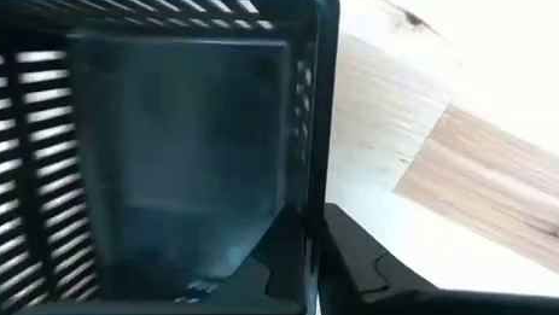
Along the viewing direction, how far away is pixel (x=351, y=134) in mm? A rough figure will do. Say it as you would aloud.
One hundred fifty-five millimetres.
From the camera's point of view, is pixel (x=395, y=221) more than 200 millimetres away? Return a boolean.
False
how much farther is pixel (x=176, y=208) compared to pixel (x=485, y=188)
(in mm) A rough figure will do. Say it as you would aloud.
Twenty-four millimetres.
